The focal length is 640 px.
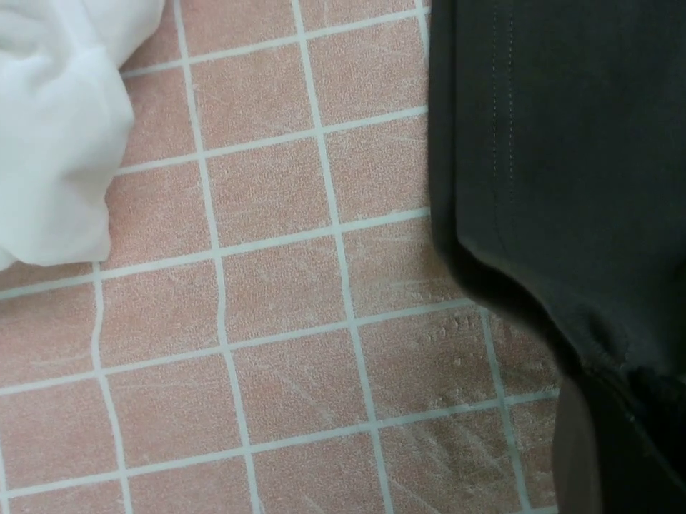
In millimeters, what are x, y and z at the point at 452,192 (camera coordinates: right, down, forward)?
(42, -25, 243)

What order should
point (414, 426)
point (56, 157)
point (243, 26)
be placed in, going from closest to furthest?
point (56, 157)
point (414, 426)
point (243, 26)

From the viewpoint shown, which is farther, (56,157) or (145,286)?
(145,286)

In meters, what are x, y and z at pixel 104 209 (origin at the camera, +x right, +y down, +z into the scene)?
(-0.087, -0.017, 0.242)

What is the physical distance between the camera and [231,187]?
25.7 cm

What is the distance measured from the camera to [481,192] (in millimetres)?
241

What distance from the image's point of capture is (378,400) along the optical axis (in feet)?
0.79

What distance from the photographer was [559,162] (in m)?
0.24

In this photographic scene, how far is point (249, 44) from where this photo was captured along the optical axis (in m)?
0.26

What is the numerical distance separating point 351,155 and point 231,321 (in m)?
0.08

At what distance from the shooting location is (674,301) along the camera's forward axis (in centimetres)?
22.5

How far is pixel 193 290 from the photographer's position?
253 millimetres

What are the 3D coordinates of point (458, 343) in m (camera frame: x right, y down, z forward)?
(0.043, 0.032, 0.238)

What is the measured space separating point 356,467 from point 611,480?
0.16m

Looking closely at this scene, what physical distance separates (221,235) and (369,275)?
60mm

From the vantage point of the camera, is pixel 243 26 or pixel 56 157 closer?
pixel 56 157

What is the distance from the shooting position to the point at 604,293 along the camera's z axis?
0.23m

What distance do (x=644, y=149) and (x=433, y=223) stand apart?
0.271 ft

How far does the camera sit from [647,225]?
23.2cm

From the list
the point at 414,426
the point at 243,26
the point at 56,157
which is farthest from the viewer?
the point at 243,26

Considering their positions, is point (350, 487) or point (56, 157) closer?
point (56, 157)

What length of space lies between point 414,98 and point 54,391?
18.0cm

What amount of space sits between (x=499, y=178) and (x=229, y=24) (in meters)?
0.13
